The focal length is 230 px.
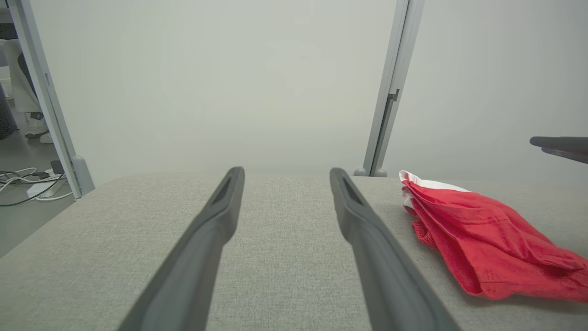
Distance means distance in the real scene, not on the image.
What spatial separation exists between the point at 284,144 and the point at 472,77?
0.582m

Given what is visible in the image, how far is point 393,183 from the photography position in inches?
17.27

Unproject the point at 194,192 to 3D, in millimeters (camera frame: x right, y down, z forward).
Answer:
(-168, 56, 379)

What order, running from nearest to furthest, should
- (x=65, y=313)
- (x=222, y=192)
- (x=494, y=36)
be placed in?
(x=222, y=192) → (x=65, y=313) → (x=494, y=36)

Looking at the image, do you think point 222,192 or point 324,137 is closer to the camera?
point 222,192

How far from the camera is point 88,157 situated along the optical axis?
2.440 ft

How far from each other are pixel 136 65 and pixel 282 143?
0.471m

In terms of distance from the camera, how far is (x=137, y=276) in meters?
0.229

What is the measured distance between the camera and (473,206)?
25.1cm

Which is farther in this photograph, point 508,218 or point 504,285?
point 508,218

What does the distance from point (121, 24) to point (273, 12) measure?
404mm

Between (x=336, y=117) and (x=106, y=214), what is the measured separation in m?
0.583

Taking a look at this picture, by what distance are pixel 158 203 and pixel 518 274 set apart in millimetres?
446

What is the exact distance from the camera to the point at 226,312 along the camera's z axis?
20.1 cm

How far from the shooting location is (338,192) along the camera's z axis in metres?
0.091

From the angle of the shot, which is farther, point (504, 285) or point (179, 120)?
point (179, 120)

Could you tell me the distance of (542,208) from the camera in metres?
0.372

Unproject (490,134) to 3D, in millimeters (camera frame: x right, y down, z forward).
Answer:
(634, -81, 701)

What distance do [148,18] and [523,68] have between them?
1.051m

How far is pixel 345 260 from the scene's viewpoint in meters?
0.254

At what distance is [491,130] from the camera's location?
27.40 inches

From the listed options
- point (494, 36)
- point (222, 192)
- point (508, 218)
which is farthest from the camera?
point (494, 36)

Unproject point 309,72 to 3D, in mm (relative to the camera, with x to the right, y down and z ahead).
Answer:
(44, -244, 626)
